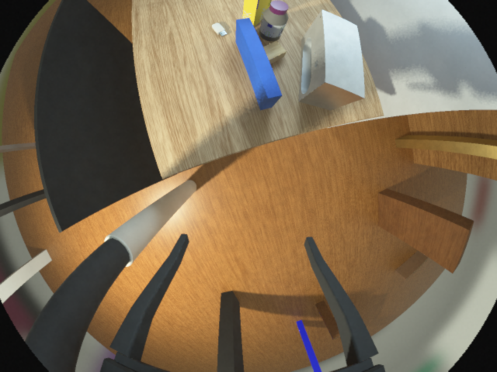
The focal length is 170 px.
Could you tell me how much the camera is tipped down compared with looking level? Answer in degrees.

about 78 deg

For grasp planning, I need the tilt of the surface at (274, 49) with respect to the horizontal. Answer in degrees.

about 0 deg

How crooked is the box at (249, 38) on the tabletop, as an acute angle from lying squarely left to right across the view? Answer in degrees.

about 73 deg

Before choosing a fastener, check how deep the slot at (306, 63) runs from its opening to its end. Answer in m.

about 0.02 meters

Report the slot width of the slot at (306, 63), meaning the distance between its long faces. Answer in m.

about 0.04 meters

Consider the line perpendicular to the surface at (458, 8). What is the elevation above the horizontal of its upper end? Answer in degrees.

about 0 deg

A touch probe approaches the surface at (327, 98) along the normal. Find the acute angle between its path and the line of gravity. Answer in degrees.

about 90 deg

